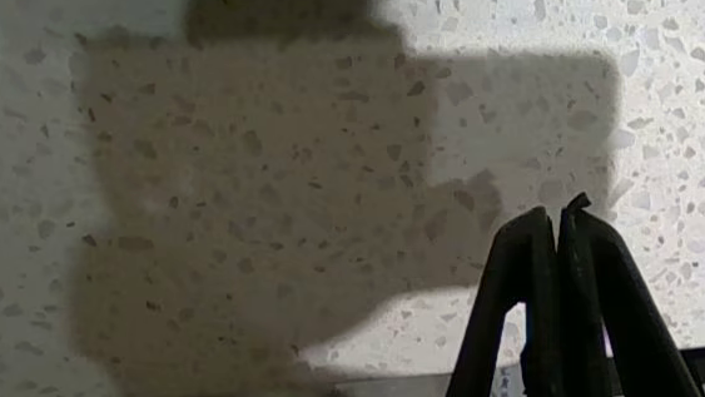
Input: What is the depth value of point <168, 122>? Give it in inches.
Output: Approximately 7.0 in.
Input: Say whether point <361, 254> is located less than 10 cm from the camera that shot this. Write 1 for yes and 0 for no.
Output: 0
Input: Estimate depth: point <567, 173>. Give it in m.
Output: Approximately 0.179 m.
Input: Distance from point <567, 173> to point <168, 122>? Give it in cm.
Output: Approximately 8.5 cm.
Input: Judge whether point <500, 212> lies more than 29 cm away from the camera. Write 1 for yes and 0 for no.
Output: 0
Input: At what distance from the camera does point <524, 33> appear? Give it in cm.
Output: Approximately 16.6 cm.
